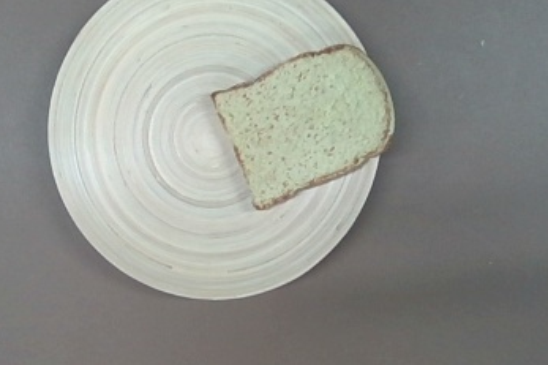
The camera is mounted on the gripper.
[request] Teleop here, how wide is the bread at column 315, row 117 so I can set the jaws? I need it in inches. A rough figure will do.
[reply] about 6 inches
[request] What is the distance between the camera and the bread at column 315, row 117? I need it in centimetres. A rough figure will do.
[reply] about 54 centimetres
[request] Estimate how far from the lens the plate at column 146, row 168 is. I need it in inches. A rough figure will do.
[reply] about 23 inches
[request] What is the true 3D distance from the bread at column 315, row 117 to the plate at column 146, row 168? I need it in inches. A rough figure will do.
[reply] about 7 inches
